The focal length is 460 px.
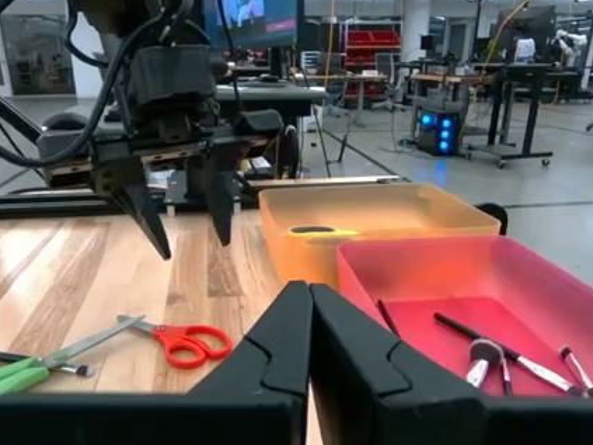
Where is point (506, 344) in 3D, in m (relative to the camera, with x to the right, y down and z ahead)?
(0.188, 0.109, 0.417)

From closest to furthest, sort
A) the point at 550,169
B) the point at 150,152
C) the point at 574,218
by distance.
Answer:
the point at 150,152, the point at 574,218, the point at 550,169

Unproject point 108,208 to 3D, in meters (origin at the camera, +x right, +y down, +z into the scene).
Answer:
(-0.305, -0.023, 0.717)

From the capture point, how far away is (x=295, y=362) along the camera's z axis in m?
0.066

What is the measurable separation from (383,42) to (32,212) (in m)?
5.071

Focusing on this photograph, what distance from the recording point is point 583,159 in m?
4.791

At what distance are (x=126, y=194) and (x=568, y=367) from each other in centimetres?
38.0

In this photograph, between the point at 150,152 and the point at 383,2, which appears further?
the point at 383,2

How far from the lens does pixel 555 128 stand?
597.2 cm

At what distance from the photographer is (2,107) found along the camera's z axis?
25.49 inches

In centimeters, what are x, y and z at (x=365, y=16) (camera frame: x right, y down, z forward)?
(76.3, -231.2, 513.7)

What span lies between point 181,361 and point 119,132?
189 millimetres

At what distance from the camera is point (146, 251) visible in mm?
585

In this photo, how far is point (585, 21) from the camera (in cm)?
526.7

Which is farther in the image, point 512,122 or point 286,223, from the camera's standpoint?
point 512,122

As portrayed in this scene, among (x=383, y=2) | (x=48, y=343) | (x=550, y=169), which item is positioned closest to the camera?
(x=48, y=343)

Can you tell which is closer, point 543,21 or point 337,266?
point 337,266

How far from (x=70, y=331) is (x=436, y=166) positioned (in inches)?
172.74

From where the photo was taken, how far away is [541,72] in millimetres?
3848

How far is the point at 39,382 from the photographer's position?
34.5 centimetres

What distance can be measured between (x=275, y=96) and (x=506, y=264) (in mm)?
915

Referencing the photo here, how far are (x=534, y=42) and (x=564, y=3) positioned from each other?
199.1cm

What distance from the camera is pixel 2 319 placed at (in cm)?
42.5
